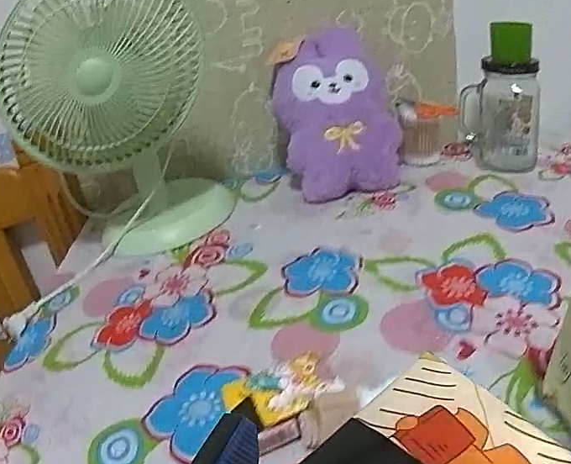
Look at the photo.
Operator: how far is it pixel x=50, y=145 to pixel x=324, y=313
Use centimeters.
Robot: 32.1 cm
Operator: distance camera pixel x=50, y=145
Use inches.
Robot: 19.0 in
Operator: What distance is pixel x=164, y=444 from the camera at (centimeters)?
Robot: 32.7 cm
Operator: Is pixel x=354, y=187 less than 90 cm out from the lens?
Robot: Yep
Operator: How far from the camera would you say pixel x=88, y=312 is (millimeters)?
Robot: 494 mm
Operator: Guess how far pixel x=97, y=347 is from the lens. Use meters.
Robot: 0.443 m
